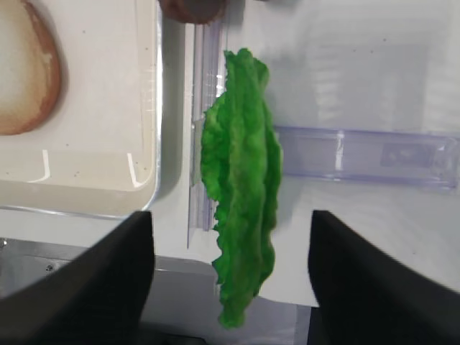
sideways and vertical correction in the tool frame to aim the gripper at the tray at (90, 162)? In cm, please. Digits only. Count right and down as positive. -9.8, 2.3
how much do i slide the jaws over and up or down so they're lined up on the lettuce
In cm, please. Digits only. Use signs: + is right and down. 0.4, -2.2
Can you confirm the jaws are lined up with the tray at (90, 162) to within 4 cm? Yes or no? No
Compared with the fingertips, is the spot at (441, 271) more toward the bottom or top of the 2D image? Bottom
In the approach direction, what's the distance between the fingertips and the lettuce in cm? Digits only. 2.7
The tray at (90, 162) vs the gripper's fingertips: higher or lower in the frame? Higher
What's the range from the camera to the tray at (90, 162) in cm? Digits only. 24.7
